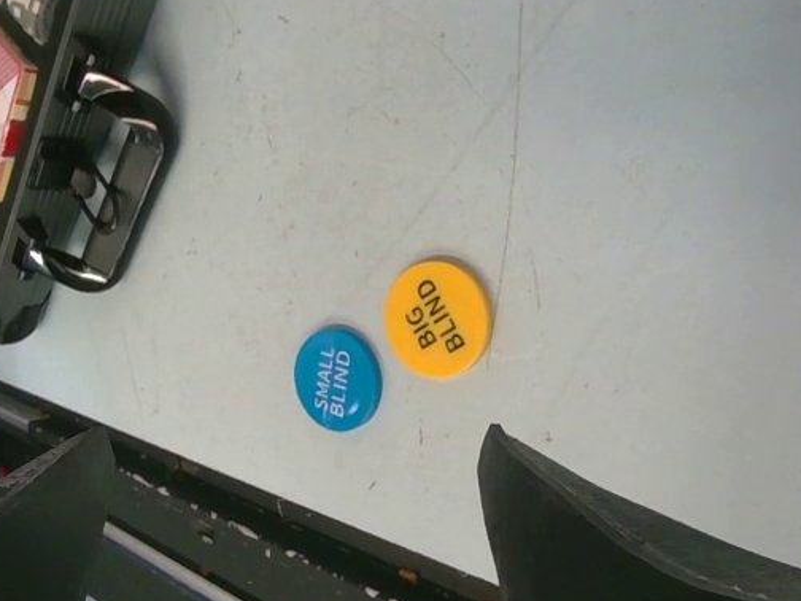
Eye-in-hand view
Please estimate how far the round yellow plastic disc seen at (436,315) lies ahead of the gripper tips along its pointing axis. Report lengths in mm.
117

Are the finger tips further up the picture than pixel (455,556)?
yes

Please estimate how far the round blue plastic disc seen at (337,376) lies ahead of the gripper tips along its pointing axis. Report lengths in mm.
122

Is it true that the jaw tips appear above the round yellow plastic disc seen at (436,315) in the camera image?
no

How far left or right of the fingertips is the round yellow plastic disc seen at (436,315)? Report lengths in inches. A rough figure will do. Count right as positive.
2

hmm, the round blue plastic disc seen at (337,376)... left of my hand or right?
right

